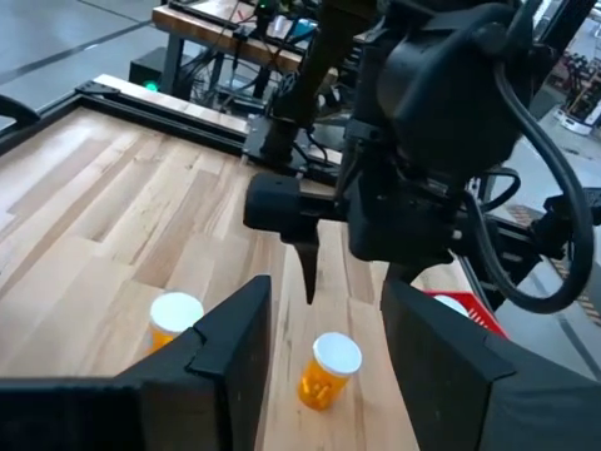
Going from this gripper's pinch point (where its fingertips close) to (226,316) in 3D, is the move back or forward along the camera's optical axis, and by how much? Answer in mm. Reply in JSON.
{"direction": "back", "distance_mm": 30}

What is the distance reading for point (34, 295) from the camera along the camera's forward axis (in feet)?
1.270

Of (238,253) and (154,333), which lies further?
(238,253)

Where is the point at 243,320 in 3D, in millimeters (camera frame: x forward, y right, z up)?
(77, -11, -18)

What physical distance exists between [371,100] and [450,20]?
73 mm

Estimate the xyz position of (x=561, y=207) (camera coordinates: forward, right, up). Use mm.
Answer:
(833, 535, 37)

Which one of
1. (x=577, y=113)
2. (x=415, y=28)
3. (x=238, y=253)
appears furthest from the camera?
(x=577, y=113)

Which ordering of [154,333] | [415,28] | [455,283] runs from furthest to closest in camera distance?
[455,283]
[154,333]
[415,28]

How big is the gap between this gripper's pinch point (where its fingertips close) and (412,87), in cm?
11.9

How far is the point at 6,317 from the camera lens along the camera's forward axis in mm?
359

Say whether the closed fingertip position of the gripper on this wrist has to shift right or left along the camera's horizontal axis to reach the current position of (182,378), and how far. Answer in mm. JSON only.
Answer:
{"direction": "left", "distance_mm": 25}

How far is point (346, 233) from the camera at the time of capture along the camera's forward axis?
0.675m

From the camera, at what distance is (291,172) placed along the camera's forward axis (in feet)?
2.541

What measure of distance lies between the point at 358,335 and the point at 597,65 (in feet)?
17.371

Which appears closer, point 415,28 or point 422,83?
point 422,83

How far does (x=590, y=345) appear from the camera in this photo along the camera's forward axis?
91.99 inches

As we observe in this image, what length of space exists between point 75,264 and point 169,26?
1.491m

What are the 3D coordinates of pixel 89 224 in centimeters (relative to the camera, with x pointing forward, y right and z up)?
(49.0, -25.8, 0.1)

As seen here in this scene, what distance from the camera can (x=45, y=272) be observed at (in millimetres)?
413

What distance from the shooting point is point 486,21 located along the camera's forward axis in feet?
0.572

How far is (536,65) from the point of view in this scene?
18.3cm

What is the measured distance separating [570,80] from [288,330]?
533.7cm

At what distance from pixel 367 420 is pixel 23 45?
375.4cm

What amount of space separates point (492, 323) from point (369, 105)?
36.7cm

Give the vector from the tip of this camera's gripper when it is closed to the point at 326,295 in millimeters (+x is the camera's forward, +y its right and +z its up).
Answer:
(424, 25, -71)

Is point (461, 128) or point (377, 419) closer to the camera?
point (461, 128)

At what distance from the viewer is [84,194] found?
20.98 inches
